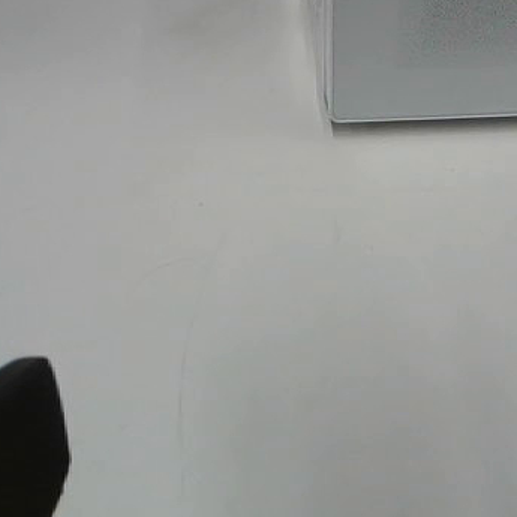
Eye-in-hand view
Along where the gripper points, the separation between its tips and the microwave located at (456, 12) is 39.9 cm.
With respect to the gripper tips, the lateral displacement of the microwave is 6.9 cm to the right.
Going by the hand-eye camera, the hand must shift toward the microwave up.
